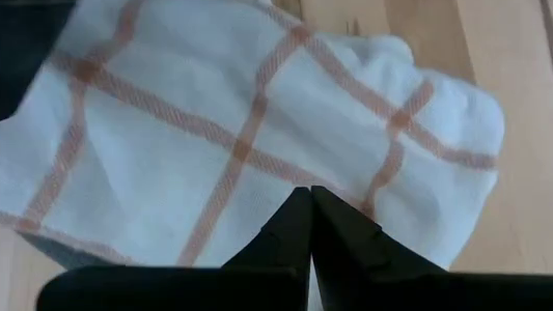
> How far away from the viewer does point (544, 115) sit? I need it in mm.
Roughly 195 mm.
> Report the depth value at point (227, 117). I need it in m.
Roughly 0.177 m.
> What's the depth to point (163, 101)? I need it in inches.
Roughly 6.6 in.
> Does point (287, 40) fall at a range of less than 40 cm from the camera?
Yes.
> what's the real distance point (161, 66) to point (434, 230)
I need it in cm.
Roughly 16.5 cm.
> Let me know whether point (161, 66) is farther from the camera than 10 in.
No.
